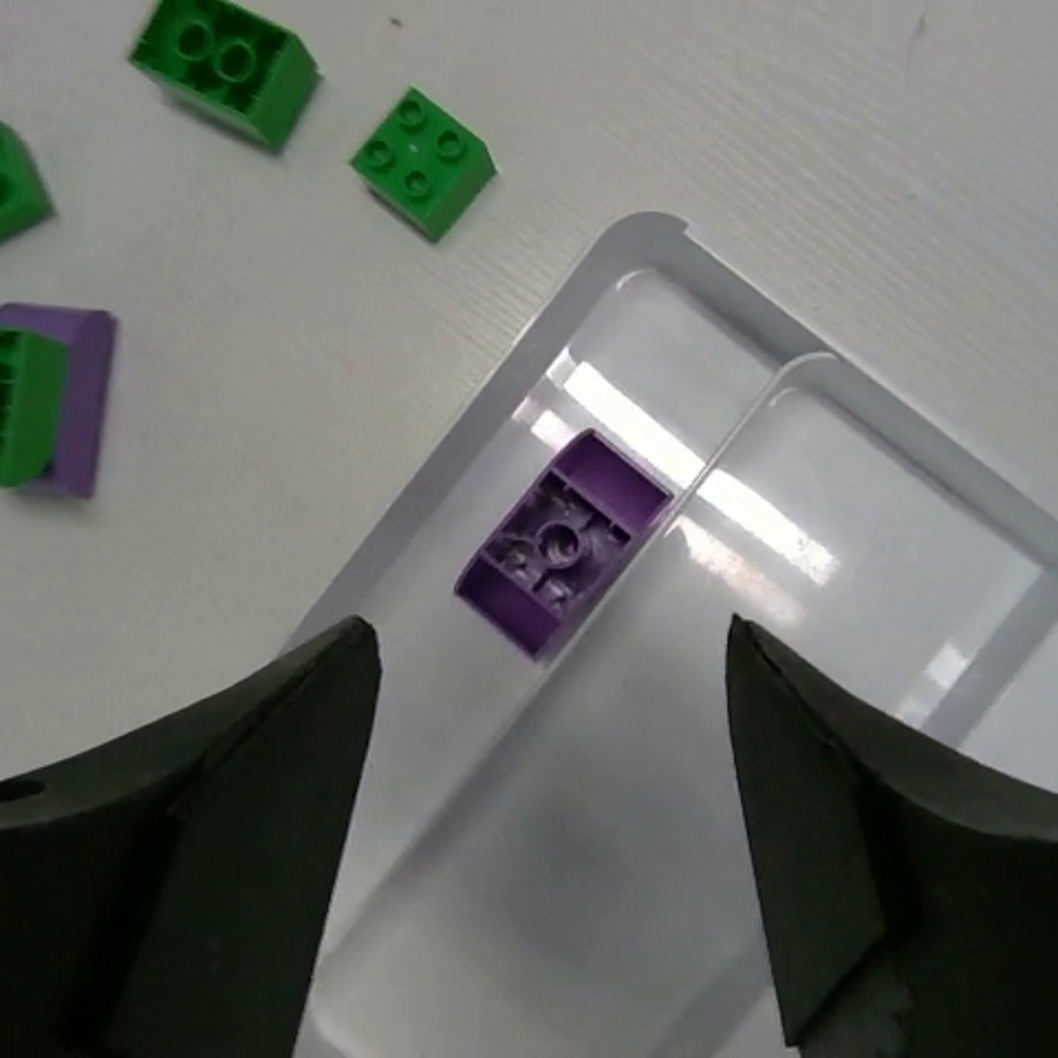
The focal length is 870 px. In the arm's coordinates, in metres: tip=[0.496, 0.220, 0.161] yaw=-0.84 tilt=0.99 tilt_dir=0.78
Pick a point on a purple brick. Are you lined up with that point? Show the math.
Purple brick: at (545, 567)
Where the gripper would land if lowered straight down: (595, 635)
Error right in the picture ≈ -0.012 m
Error up in the picture ≈ 0.018 m
Picture right, in the arm's axes = (cos(yaw), sin(yaw)) = (cos(-0.84), sin(-0.84)) = (0.667, -0.745)
Picture up, in the arm's axes = (-sin(yaw), cos(yaw)) = (0.745, 0.667)
Move = error right × picture right + error up × picture up = -0.012 × (0.667, -0.745) + 0.018 × (0.745, 0.667) = (0.005, 0.021) m
Goal = tip + move = (0.496, 0.220) + (0.005, 0.021) = (0.501, 0.241) m
Distance to move = √(0.005² + 0.021²) = 0.022 m
Lined up (within 0.02 m)? 0.022 ≥ 0.02, so no
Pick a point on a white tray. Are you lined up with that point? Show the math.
White tray: at (545, 887)
Where the gripper would land if lowered straight down: (595, 635)
Error right in the picture ≈ -0.015 m
Error up in the picture ≈ -0.079 m
Picture right, in the arm's axes = (cos(yaw), sin(yaw)) = (cos(-0.84), sin(-0.84)) = (0.667, -0.745)
Picture up, in the arm's axes = (-sin(yaw), cos(yaw)) = (0.745, 0.667)
Move = error right × picture right + error up × picture up = -0.015 × (0.667, -0.745) + (-0.079) × (0.745, 0.667) = (-0.069, -0.042) m
Goal = tip + move = (0.496, 0.220) + (-0.069, -0.042) = (0.427, 0.178) m
Distance to move = √((-0.069)² + (-0.042)²) = 0.081 m
Lined up (within 0.02 m)? 0.081 ≥ 0.02, so no
